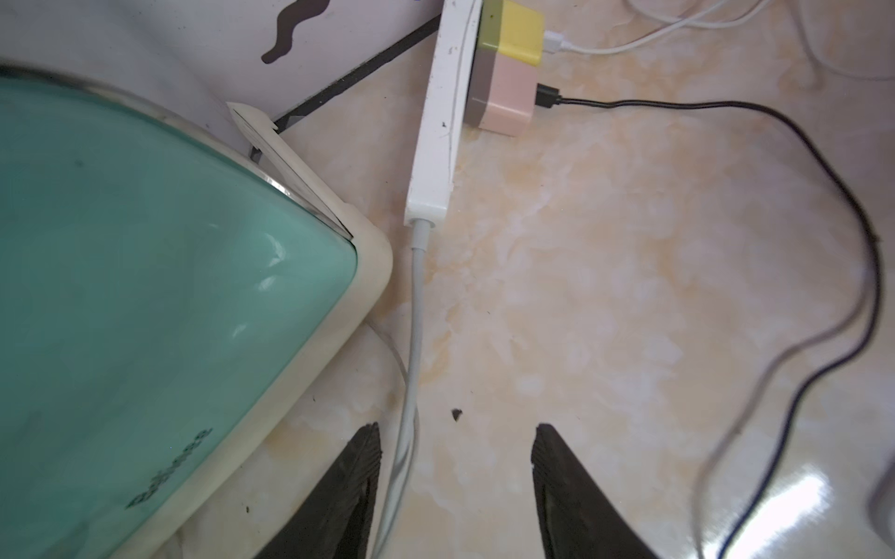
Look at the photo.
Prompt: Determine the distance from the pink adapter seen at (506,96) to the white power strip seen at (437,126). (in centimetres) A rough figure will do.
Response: 5 centimetres

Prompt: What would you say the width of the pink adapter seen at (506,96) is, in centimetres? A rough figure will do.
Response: 4 centimetres

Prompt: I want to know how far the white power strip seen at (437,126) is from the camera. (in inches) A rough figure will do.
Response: 7 inches

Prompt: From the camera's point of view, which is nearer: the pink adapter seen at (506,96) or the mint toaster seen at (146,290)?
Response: The mint toaster

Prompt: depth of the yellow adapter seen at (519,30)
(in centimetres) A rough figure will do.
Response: 21 centimetres

